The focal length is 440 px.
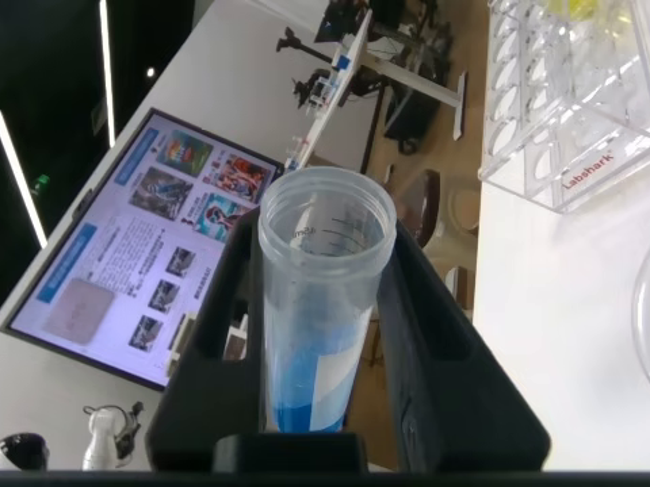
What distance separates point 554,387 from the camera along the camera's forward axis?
0.28m

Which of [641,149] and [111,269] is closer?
[641,149]

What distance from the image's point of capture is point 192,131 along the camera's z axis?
131.25 inches

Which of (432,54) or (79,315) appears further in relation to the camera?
(432,54)

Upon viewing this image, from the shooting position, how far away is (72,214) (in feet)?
9.15

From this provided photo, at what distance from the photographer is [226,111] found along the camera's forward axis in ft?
12.48

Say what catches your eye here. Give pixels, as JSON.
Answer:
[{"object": "little blue liquid", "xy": [295, 392]}]

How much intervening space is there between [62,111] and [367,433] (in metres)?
3.99

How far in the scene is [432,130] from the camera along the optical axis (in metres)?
2.91

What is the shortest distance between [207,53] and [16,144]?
75.51 inches

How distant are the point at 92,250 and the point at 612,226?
297.1cm

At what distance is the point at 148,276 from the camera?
2744 mm

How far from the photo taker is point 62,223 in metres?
2.77

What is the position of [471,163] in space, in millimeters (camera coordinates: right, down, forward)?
(706, -391, 2198)

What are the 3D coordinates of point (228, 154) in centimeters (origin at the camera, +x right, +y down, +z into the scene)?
(-74.9, -68.3, 331.1)

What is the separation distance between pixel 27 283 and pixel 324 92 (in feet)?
7.25

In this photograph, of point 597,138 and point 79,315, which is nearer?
point 597,138

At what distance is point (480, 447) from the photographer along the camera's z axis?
0.08m
